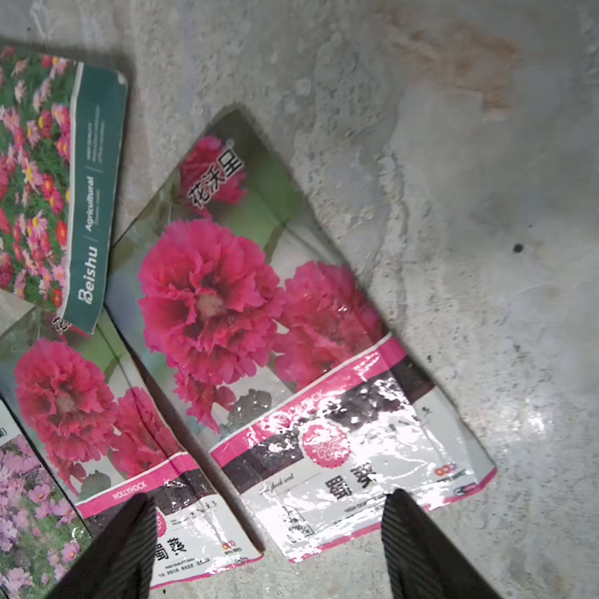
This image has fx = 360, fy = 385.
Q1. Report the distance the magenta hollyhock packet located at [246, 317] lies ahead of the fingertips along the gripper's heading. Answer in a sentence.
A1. The axial distance from the jaws to the magenta hollyhock packet located at [246, 317] is 8 centimetres.

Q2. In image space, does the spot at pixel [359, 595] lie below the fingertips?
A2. Yes.

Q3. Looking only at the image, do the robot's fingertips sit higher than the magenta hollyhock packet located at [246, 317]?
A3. No.

